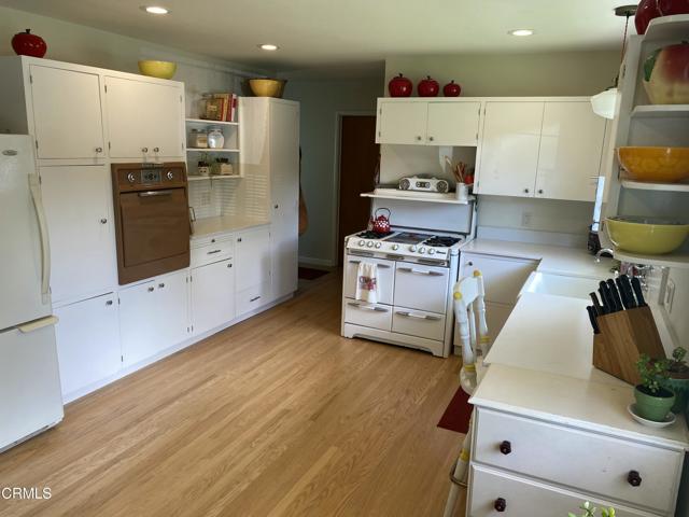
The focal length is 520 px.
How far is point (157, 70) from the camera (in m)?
3.781
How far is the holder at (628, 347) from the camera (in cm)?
179.9
